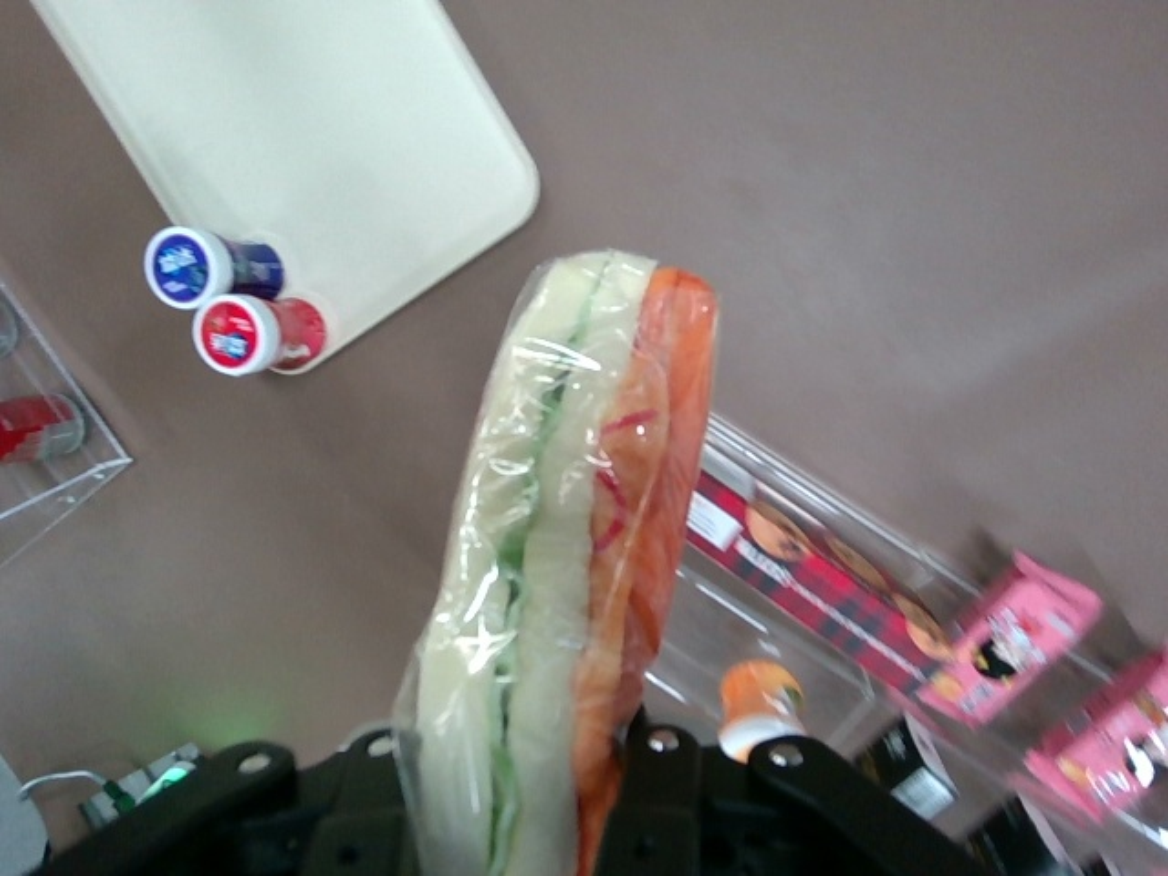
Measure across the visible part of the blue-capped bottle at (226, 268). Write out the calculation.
Real size ≈ 9.4 cm
Edges: (145, 268), (283, 268)
Size in pixels = 283 - 145 = 138 px
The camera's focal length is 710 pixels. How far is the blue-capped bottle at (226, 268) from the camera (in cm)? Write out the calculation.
Distance = focal length × real size / size in pixels = 710 × 9.4 / 138 = 48.4 cm
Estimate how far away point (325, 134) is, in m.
0.523
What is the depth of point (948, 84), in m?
0.453
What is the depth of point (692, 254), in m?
0.498
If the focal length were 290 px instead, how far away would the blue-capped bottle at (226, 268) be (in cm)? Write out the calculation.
Distance = focal length × real size / size in pixels = 290 × 9.4 / 138 = 19.8 cm
